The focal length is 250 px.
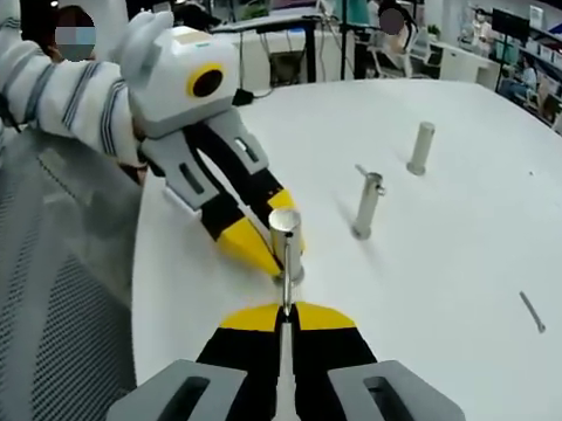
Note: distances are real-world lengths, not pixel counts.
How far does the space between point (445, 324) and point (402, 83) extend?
0.64m

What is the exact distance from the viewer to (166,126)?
0.468 feet

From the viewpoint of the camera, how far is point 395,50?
1678 mm

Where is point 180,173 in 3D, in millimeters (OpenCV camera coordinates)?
(-67, -24, 155)

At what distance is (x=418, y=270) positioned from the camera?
18.3 centimetres

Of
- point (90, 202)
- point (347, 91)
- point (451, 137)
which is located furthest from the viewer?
point (347, 91)

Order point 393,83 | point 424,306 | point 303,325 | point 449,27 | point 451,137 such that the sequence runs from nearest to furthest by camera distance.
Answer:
1. point 303,325
2. point 424,306
3. point 451,137
4. point 393,83
5. point 449,27

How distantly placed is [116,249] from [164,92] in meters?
0.17

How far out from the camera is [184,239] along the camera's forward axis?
224mm

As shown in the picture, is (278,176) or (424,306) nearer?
(424,306)

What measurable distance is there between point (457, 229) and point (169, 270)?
280mm

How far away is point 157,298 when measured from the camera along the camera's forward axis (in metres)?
0.18

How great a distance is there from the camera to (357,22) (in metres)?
1.38

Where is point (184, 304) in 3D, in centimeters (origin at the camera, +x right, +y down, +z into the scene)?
(-7.5, 7.5, 17.5)

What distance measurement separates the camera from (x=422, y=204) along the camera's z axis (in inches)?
9.36

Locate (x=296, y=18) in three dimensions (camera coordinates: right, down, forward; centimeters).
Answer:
(4.1, -48.9, 49.2)

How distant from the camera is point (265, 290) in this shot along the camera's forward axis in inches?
7.25

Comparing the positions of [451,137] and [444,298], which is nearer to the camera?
[444,298]

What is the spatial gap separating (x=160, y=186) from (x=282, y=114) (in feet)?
0.81

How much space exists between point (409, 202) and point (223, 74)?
0.22 metres

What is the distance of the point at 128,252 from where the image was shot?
0.22 meters

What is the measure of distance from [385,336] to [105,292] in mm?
233

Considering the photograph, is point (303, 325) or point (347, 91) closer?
point (303, 325)
